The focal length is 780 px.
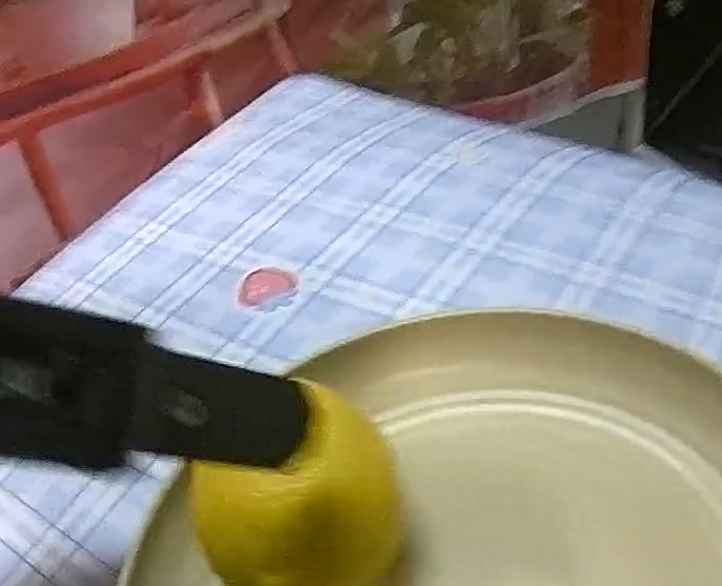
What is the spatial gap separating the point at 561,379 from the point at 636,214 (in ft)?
0.408

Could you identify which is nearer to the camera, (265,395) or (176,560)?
(265,395)

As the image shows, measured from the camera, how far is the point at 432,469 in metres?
0.221

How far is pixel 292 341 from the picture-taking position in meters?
0.289

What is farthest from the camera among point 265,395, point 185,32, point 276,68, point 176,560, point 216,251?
point 276,68

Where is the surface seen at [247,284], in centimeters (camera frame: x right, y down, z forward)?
(-4.6, -0.4, 32.2)

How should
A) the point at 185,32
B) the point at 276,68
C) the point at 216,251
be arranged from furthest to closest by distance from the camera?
the point at 276,68 > the point at 185,32 > the point at 216,251

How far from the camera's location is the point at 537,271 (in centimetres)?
29.8

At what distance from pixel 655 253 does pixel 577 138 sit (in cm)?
80.4

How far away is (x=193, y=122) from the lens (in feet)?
2.598

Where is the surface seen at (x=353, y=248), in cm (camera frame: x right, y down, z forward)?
(-0.3, -1.9, 33.0)

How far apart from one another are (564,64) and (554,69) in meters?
0.019

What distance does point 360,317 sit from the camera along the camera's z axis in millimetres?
295

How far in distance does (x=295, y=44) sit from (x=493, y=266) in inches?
22.60

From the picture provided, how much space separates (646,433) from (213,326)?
169mm

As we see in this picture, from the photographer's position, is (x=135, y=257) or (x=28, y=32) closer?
(x=135, y=257)

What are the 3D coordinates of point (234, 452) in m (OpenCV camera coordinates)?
(-0.021, 0.026, 0.126)

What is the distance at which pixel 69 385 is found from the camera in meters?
0.086

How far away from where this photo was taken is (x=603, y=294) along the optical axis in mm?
282

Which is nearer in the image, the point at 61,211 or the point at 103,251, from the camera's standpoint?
the point at 103,251

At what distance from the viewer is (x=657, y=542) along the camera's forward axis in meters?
0.192

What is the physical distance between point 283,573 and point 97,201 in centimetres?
68.9

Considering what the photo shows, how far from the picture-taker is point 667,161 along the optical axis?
114.1 centimetres
